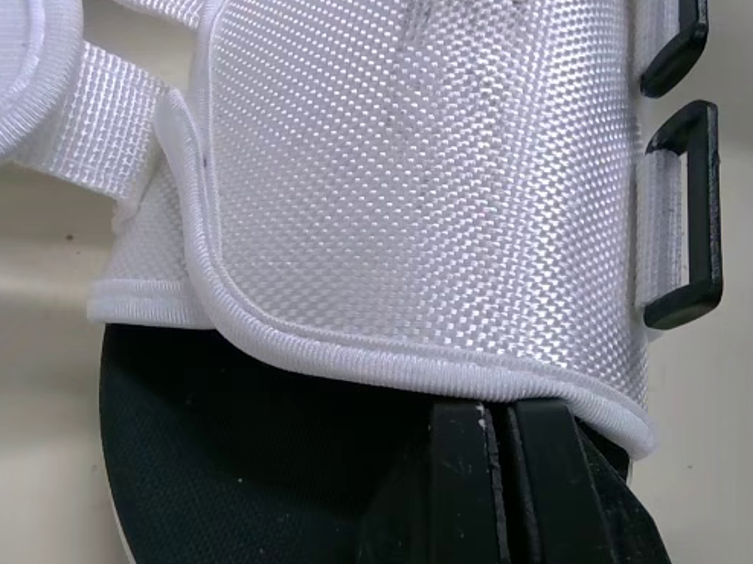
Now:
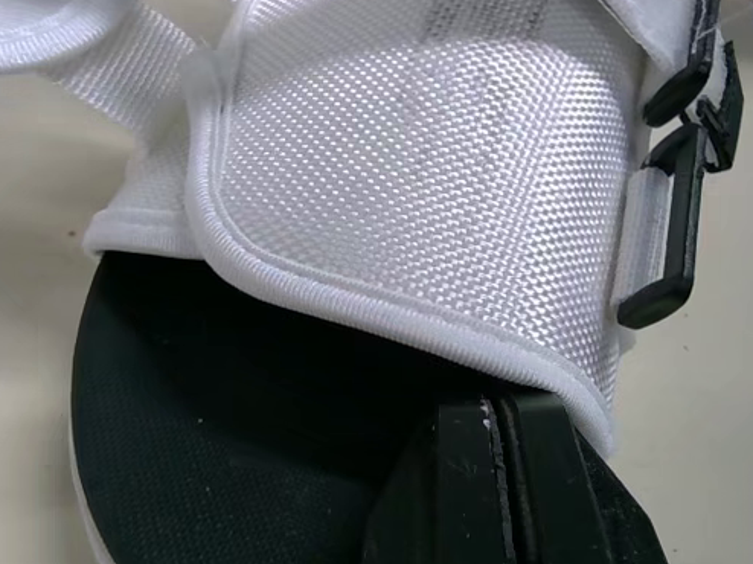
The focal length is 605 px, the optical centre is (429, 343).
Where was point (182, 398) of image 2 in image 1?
[217, 466]
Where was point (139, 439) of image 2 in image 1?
[185, 514]
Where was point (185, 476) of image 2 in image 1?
[235, 545]
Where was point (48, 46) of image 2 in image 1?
[12, 125]
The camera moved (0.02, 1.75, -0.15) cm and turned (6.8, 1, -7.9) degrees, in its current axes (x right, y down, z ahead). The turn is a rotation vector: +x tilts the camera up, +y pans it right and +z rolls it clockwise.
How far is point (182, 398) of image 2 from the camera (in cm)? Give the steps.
In image 1: (217, 466)
Lens distortion: small
Corrected for the turn = (217, 466) rotated by (-6.8, -1, 7.9) degrees = (178, 511)
Parallax in y = 511 - 398 = 113 px
Pixels from centre = 511 - 343 = 168 px
Depth = (focal length × move down - pixels from centre × move ahead) / parallax = (605 × 1.75 - 168 × (-0.15)) / 113 = (1058.75 - (-25.2)) / 113 = 1083.95 / 113 = 9.6 cm
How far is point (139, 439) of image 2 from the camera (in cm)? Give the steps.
In image 1: (185, 514)
Lens distortion: small
Corrected for the turn = (185, 514) rotated by (-6.8, -1, 7.9) degrees = (136, 558)
Parallax in y = 558 - 439 = 119 px
Pixels from centre = 558 - 343 = 215 px
Depth = (focal length × move down - pixels from centre × move ahead) / parallax = (605 × 1.75 - 215 × (-0.15)) / 119 = (1058.75 - (-32.25)) / 119 = 1091 / 119 = 9.2 cm
